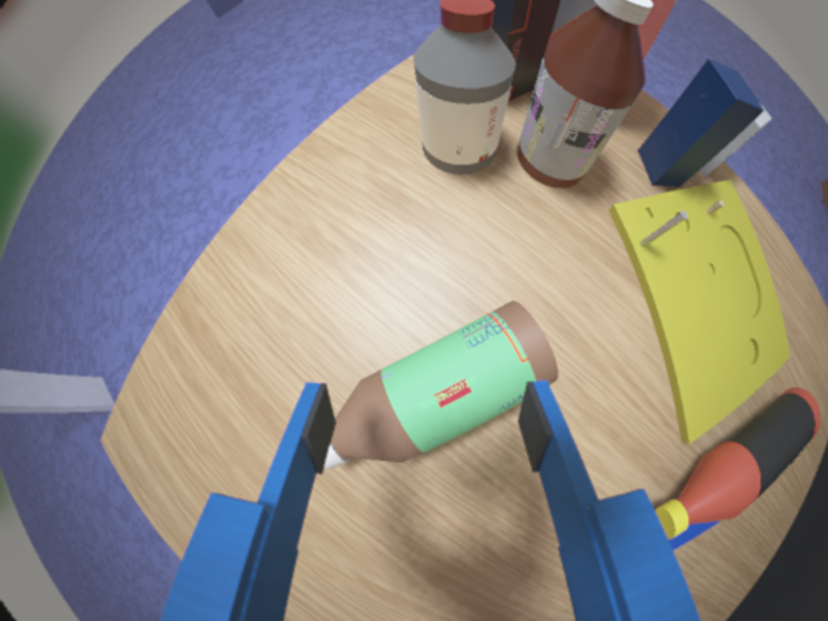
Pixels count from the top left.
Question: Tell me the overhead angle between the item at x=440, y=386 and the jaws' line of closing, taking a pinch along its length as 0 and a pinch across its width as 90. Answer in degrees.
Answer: 27°

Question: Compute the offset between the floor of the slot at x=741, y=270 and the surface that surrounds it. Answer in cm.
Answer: 0.5 cm

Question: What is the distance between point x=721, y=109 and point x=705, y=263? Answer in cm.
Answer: 13.9 cm

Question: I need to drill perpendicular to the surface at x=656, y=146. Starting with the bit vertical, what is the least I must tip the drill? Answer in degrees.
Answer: 90°

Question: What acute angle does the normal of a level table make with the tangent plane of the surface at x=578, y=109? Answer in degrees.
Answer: 0°

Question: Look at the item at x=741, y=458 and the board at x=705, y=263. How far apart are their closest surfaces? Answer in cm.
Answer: 1.7 cm

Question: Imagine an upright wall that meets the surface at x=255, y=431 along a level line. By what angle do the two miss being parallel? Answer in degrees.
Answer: 90°

